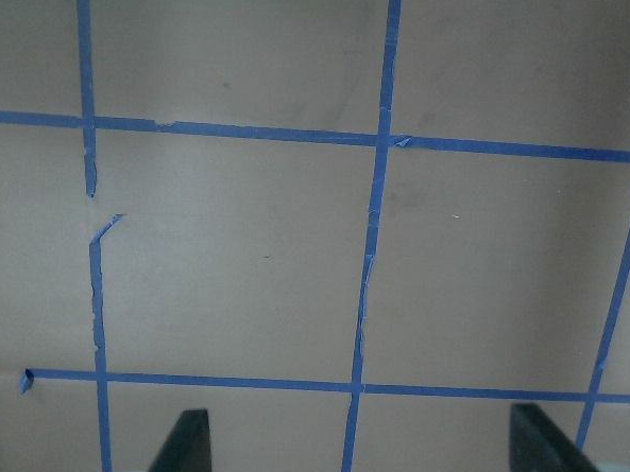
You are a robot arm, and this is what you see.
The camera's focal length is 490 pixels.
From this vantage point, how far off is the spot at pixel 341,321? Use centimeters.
45.9
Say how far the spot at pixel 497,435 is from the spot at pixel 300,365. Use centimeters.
21.7
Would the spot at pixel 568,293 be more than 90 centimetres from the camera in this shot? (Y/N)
N
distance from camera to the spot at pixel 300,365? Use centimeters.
47.0
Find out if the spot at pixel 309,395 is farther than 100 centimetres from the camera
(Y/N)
N
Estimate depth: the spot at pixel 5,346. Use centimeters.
45.8
